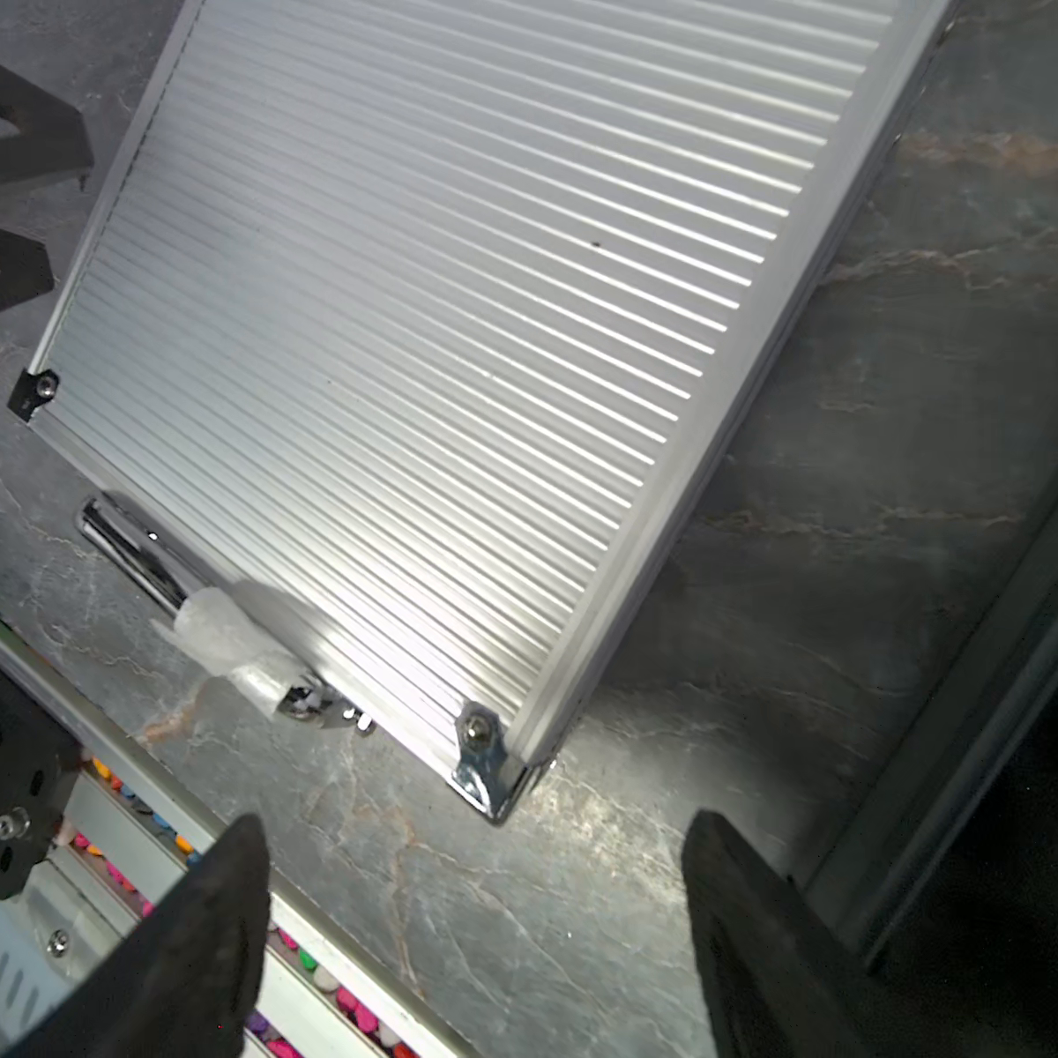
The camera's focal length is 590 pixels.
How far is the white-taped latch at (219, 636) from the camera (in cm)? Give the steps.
Actual size ≈ 3.5 cm
Edge pixels: (182, 603), (288, 699)
Size in the image = √((288 − 182)² + (699 − 603)²) = 143 px
Depth = focal length × actual size / size in the image = 590 × 3.5 / 143 = 14.4 cm
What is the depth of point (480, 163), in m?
0.147
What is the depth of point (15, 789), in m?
0.256
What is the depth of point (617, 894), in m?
0.179
